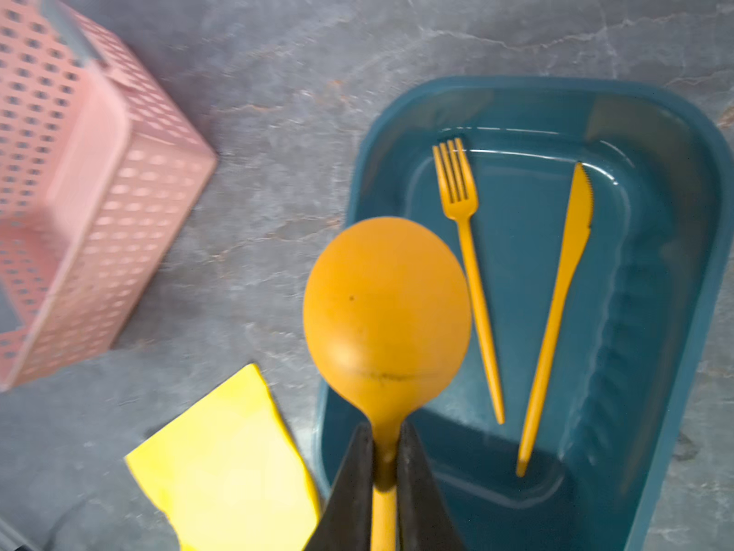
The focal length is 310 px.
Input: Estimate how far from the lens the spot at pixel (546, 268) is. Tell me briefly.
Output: 0.190 m.
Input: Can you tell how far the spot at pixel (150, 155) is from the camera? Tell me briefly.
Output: Depth: 0.240 m.
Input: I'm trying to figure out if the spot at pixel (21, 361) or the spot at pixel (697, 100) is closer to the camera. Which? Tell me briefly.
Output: The spot at pixel (697, 100), it seems.
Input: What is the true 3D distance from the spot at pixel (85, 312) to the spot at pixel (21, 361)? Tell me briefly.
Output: Looks like 0.057 m.
